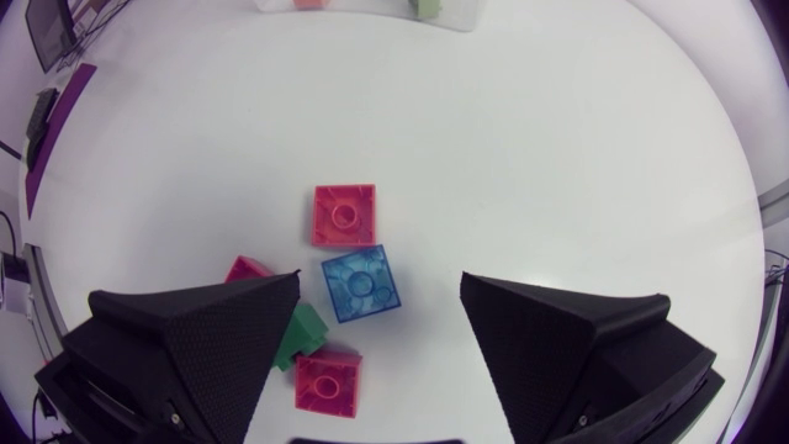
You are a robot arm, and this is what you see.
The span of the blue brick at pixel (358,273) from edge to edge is 3.1 cm.
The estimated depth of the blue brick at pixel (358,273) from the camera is 13.5 cm.
